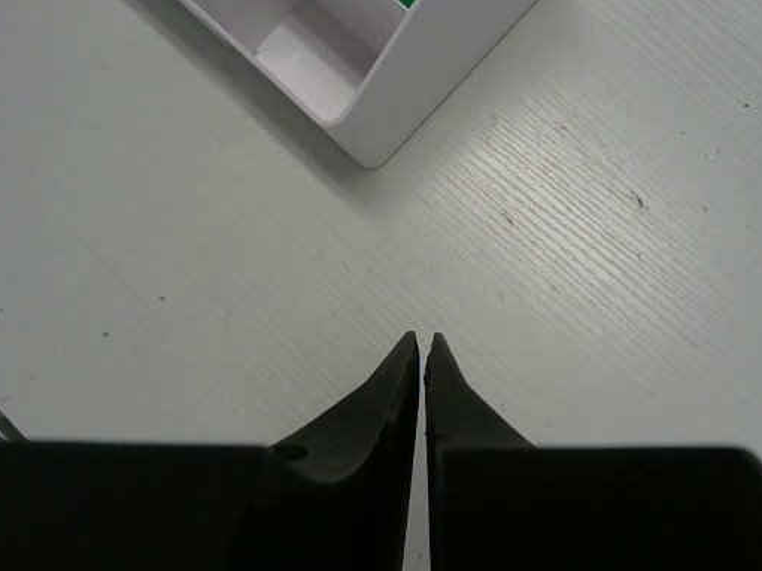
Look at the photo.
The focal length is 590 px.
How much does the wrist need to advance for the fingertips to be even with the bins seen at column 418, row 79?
134 millimeters

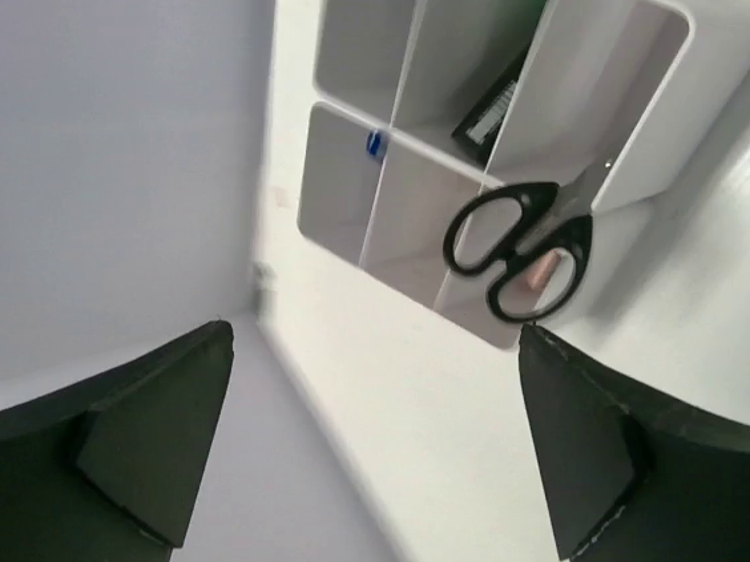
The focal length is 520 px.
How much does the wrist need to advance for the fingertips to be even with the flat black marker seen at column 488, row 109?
134 millimeters

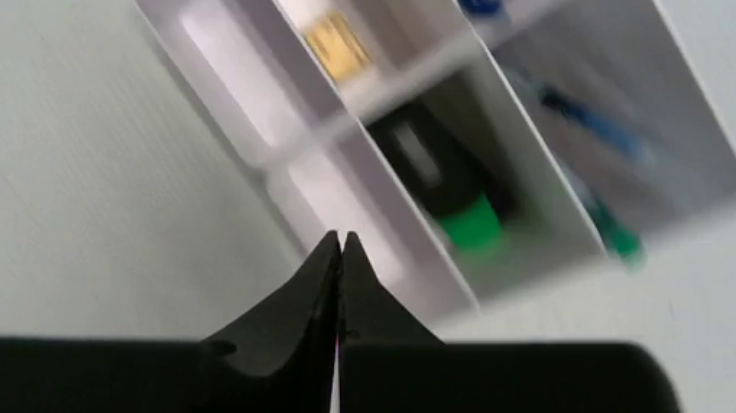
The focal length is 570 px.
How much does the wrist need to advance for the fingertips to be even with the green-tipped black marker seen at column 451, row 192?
76 millimeters

